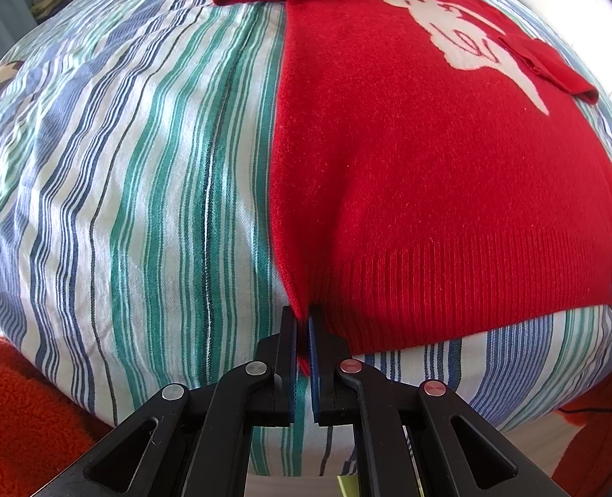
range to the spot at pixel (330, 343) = 8 cm
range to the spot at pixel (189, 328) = 11 cm
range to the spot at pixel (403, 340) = 10 cm
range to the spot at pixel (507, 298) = 9 cm
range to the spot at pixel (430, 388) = 6 cm
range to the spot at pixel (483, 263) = 10 cm
